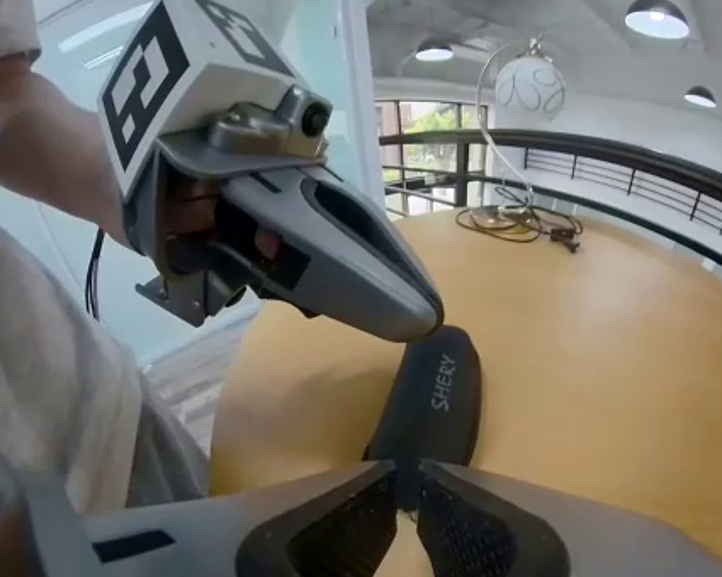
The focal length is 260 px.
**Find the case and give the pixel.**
x=435, y=394

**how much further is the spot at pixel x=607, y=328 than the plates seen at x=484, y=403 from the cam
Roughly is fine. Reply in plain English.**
The camera can't see the plates from here.

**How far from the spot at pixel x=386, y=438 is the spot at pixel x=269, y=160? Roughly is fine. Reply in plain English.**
Straight line: 166 millimetres.

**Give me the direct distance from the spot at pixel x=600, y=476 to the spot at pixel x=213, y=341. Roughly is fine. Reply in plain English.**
My estimate is 2202 millimetres.

